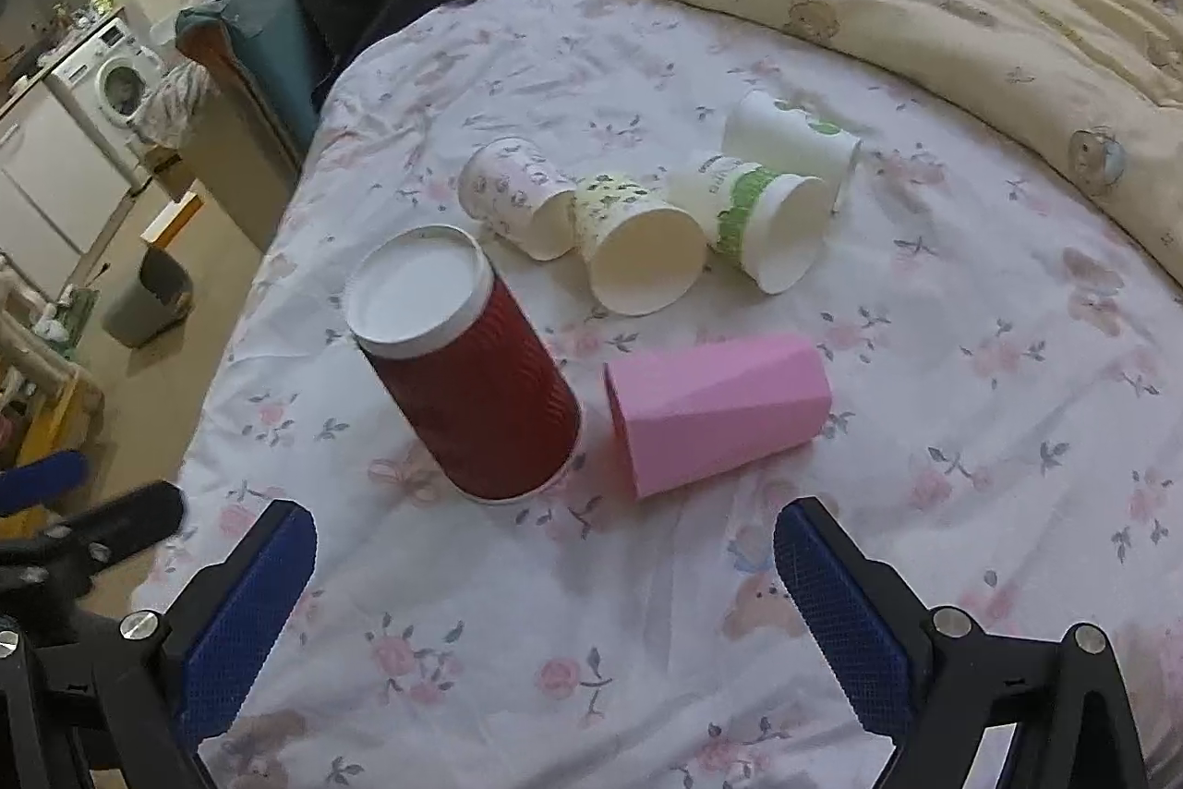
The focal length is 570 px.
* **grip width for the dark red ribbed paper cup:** 0.061 meters.
